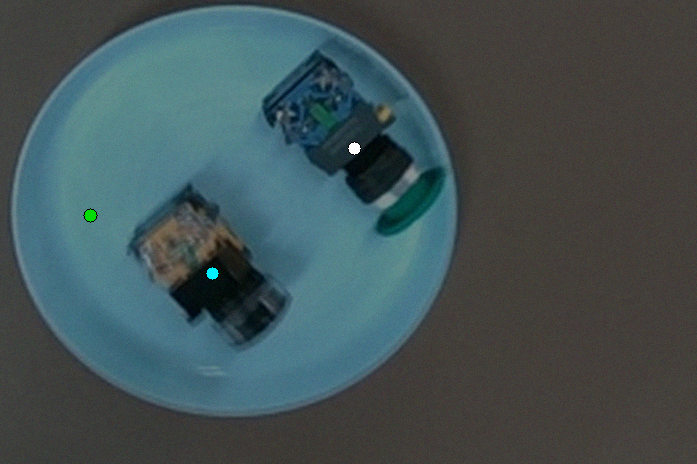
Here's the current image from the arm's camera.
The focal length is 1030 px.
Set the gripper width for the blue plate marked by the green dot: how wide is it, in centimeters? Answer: About 18.7 centimetres.
